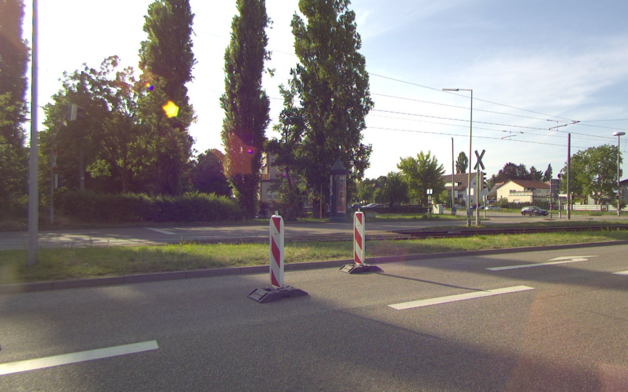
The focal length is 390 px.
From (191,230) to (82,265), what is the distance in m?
11.8

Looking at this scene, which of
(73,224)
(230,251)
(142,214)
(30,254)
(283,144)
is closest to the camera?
(30,254)

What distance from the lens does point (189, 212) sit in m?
27.8

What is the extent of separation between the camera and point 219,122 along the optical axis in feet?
138

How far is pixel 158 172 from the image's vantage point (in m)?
41.4

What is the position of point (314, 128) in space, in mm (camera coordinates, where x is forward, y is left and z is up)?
(42431, -70, 7143)

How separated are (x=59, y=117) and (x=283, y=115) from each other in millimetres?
20953

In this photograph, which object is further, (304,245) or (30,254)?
(304,245)

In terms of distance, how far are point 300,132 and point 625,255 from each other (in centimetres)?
3376

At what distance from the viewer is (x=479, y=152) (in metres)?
24.3

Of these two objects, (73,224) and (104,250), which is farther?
(73,224)

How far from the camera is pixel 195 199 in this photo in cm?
2826

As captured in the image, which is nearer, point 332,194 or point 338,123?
point 332,194

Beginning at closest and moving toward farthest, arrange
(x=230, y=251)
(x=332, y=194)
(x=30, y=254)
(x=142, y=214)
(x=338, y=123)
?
(x=30, y=254) < (x=230, y=251) < (x=142, y=214) < (x=332, y=194) < (x=338, y=123)

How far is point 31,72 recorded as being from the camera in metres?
7.33

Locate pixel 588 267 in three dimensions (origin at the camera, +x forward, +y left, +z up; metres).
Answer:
(8.35, -6.05, -1.51)

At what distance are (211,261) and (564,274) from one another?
691cm

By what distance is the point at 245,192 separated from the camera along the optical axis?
140ft

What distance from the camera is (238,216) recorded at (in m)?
29.9

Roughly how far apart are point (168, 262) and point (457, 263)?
6.00 meters

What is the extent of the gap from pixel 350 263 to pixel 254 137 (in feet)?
117

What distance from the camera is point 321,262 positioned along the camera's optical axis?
8339 mm

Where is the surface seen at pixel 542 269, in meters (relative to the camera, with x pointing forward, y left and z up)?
(7.97, -4.77, -1.48)
